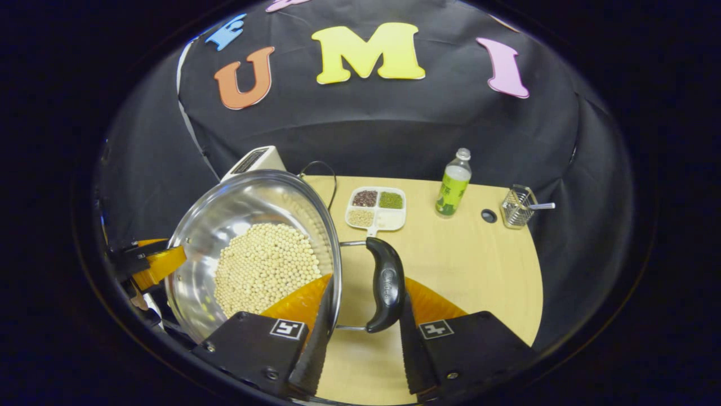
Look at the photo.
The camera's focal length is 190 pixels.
Which is farther out, the surface at column 338, row 295 or the surface at column 357, row 304?
surface at column 357, row 304
The surface at column 314, row 284 and the surface at column 227, row 153: which of them is farther from the lens?
surface at column 227, row 153
Which of the surface at column 487, row 148 and the surface at column 317, row 268 is the camera farther from?
surface at column 487, row 148
For this image, determine the depth of the surface at column 495, row 296. (Unit: metres)
0.284
Work out how far the surface at column 227, row 153 is from the surface at column 314, row 284. (Unit: metres)
0.919
